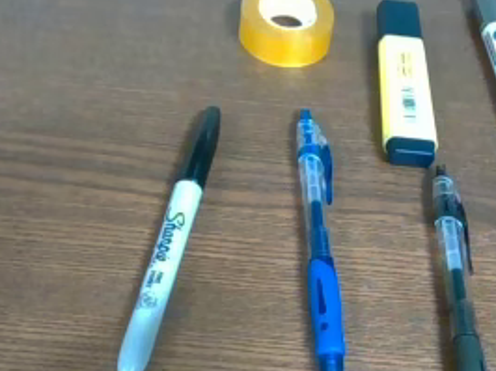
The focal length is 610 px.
**Question:** Determine whether the yellow highlighter located at (407, 112) is narrower than 4 cm.
**Answer:** Yes

**Question:** Compare the depth of the tape roll located at (288, 15) and the white marker located at (192, 178); which is closer to the camera? Use a full sentence.
**Answer:** Looking at the tape roll located at (288, 15) and the white marker located at (192, 178), what sits nearer the lens is the white marker.

